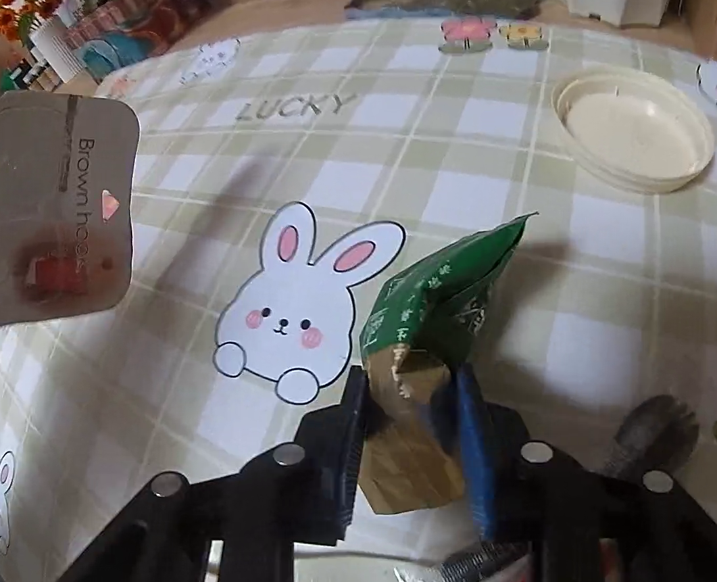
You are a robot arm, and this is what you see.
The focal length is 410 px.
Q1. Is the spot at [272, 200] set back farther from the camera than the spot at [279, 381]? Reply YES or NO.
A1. YES

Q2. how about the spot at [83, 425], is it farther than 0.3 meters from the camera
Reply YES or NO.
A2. NO

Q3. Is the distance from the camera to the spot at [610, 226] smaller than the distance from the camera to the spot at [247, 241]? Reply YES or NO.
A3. YES

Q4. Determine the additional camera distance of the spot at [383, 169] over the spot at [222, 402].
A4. 0.033 meters

